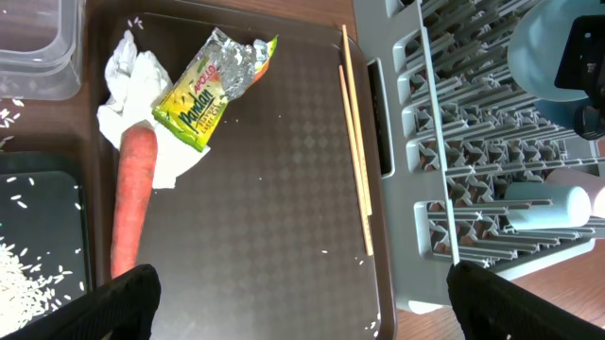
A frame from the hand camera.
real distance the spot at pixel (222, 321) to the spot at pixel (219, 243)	74 mm
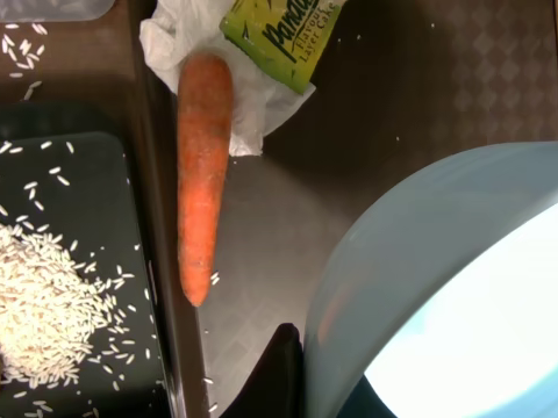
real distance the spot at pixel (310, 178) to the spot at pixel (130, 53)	122 mm
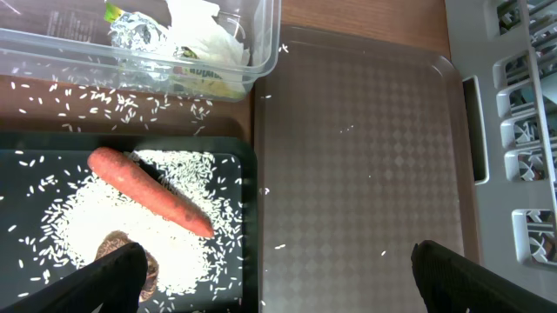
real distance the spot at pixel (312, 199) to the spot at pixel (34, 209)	269 mm
